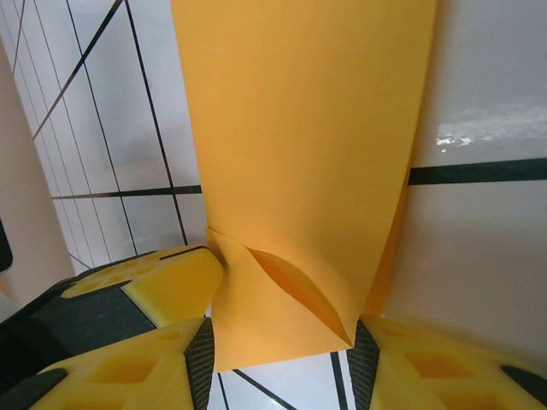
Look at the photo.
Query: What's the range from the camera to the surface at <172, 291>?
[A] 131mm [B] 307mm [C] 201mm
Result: [A] 131mm
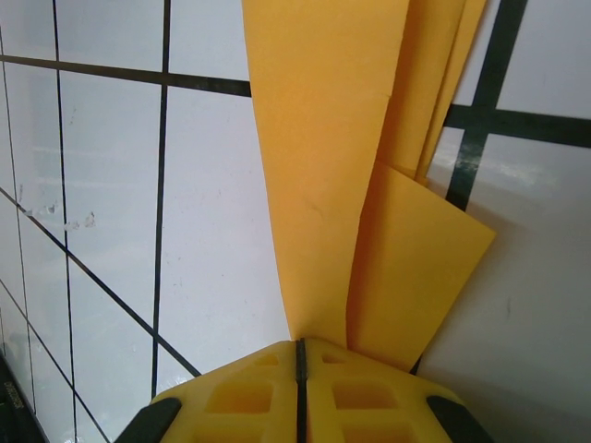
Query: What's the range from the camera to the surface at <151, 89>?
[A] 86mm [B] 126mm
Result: [B] 126mm
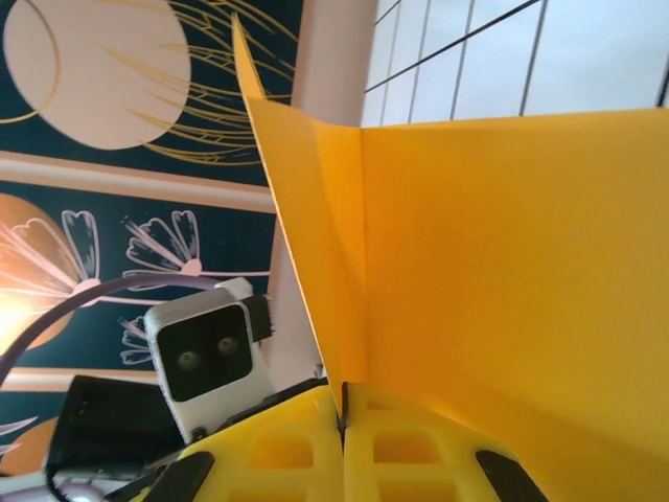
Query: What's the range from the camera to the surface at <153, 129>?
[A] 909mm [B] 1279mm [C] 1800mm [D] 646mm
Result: [D] 646mm
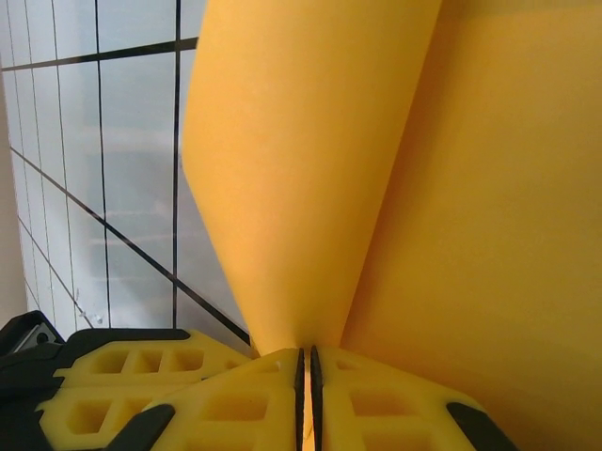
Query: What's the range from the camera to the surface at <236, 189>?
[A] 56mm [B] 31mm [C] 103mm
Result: [C] 103mm
